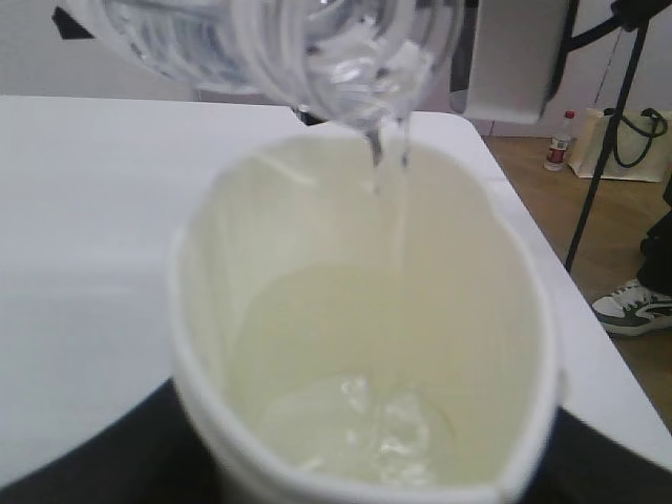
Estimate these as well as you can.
Of point column 9, row 97 and the shoe at column 634, row 311, the one sitting further away is the shoe at column 634, row 311.
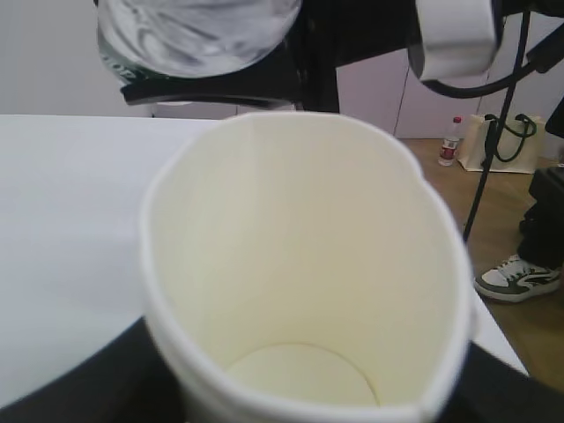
Of the small bottle at column 452, row 141 and point column 543, row 277, the one sitting further away is the small bottle at column 452, row 141.
